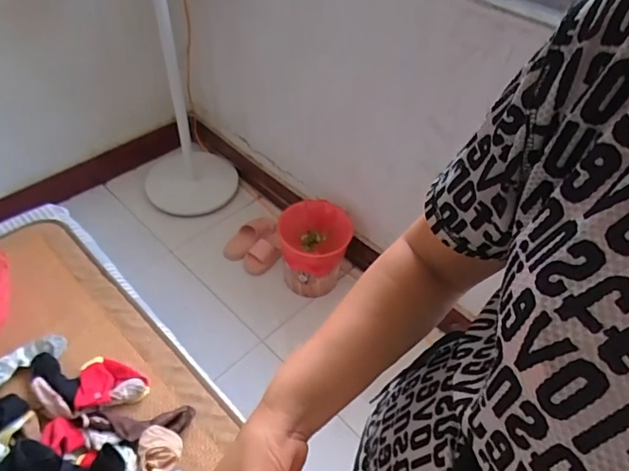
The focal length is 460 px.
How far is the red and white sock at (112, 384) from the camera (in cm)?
85.2
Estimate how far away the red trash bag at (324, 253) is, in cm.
149.5
